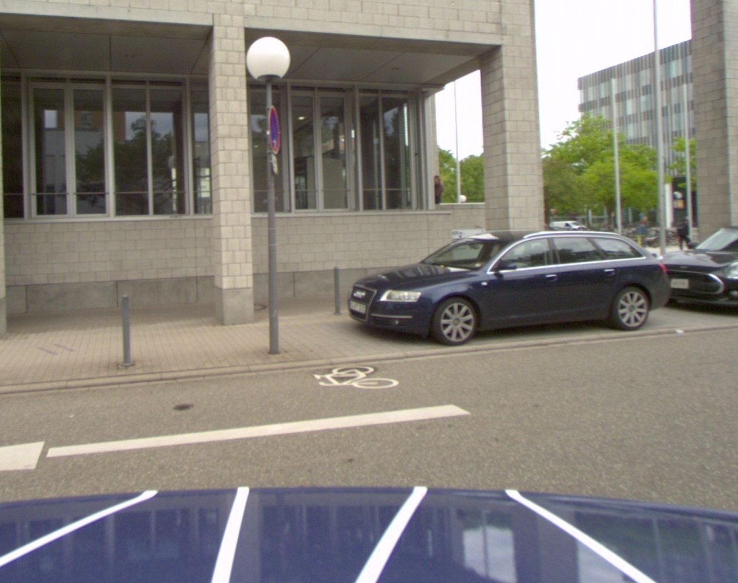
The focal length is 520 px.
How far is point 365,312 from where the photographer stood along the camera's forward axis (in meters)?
7.42

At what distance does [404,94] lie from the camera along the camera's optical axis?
491 inches

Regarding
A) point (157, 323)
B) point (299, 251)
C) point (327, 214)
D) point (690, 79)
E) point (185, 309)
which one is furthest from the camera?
point (690, 79)

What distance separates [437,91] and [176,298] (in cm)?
766

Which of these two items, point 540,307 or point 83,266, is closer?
point 540,307

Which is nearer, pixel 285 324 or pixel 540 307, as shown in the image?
pixel 540 307

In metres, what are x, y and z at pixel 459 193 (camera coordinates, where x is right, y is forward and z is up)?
(5.28, 34.77, 6.27)

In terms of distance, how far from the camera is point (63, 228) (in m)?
8.97

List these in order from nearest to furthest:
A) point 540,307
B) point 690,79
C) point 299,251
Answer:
1. point 540,307
2. point 299,251
3. point 690,79

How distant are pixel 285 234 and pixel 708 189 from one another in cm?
908

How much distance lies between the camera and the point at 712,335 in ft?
30.6

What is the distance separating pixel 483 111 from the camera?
1049cm

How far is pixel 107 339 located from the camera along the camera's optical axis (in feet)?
24.9

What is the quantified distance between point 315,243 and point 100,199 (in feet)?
15.3

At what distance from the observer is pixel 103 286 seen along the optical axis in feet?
31.0

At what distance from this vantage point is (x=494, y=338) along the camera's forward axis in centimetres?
763

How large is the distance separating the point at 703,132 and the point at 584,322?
284 inches

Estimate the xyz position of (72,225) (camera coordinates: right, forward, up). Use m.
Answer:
(-5.76, 9.10, 1.22)

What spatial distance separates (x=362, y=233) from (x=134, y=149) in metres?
9.95

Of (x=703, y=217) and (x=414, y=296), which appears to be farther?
(x=703, y=217)

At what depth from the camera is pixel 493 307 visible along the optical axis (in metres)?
7.57

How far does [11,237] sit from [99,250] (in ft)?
5.31

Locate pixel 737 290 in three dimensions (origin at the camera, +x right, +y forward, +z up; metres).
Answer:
(5.47, 9.80, 0.11)
